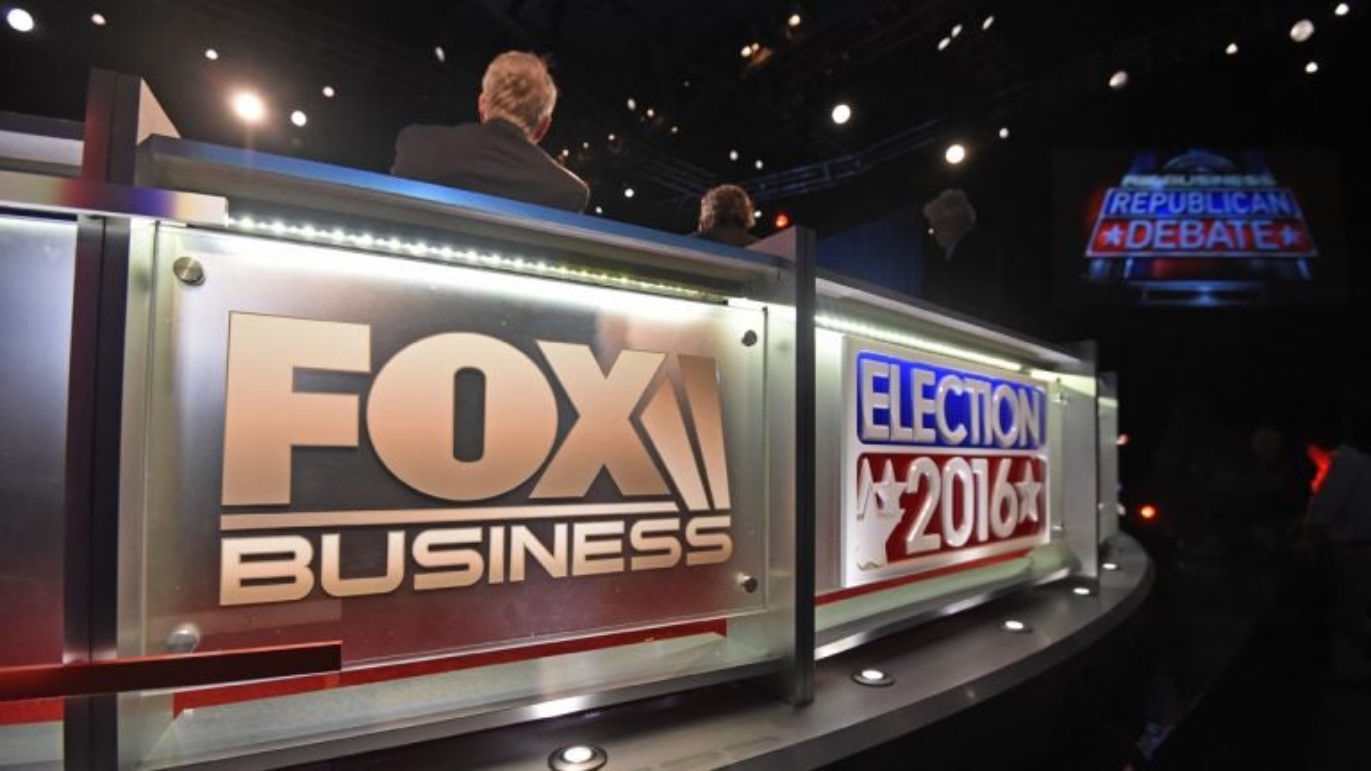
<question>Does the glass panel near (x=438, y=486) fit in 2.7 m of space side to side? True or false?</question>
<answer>true</answer>
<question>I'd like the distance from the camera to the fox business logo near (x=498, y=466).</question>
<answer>1.41 m</answer>
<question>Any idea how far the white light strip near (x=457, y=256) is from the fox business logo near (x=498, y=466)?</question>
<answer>0.42 m</answer>
